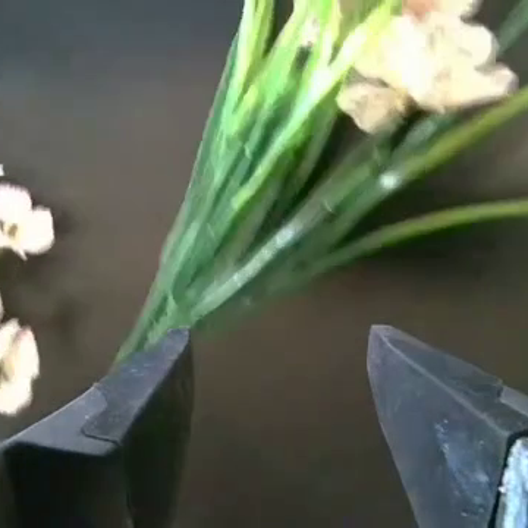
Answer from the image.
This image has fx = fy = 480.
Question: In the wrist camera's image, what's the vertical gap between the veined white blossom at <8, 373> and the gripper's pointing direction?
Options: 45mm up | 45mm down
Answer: 45mm down

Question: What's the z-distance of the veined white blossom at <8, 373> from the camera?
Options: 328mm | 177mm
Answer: 177mm

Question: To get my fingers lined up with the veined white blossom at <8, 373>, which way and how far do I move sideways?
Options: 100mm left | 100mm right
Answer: 100mm left

